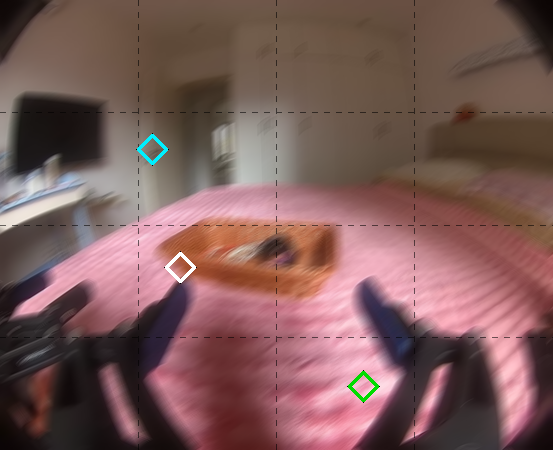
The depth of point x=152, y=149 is 202 centimetres.
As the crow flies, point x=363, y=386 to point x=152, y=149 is 260 centimetres.
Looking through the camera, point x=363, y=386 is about 14 centimetres away.
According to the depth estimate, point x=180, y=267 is 32 centimetres from the camera.
